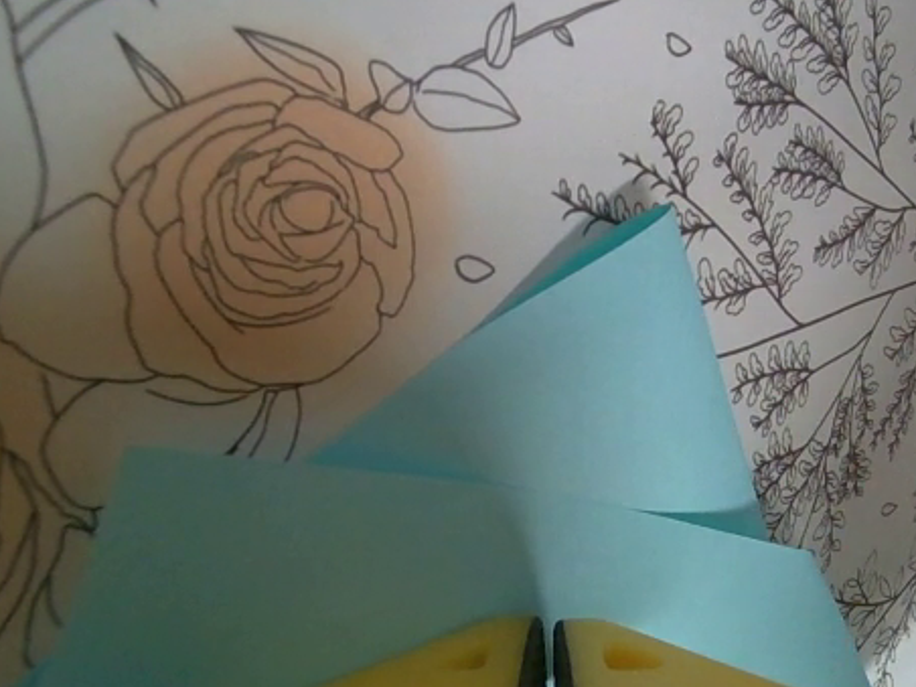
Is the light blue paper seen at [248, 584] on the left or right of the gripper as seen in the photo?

left

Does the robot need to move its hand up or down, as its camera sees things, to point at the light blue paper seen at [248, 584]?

up

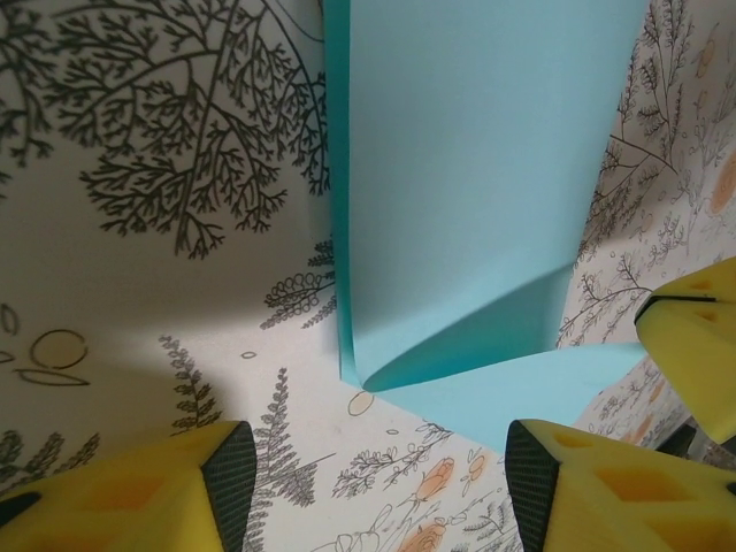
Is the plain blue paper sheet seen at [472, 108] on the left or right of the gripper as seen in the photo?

right

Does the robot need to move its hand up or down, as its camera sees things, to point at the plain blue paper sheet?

up

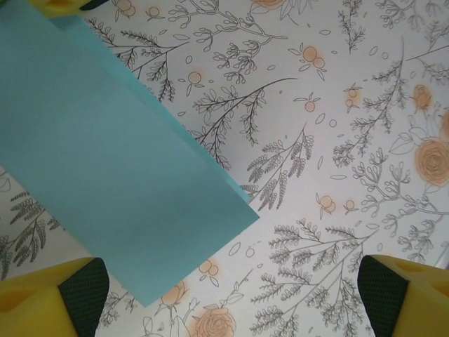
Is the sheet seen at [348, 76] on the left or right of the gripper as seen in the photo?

right

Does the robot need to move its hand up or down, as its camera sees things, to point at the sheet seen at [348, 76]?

up

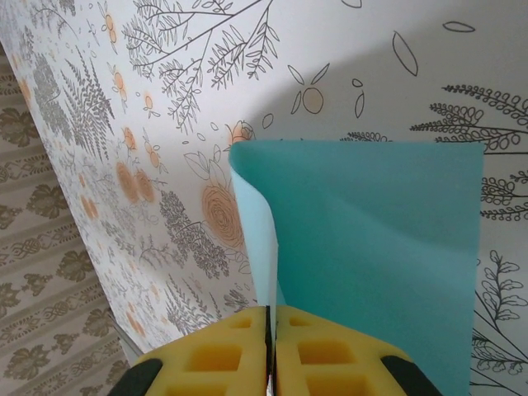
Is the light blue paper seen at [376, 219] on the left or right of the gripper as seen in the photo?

right

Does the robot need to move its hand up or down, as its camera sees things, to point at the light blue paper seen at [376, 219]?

up

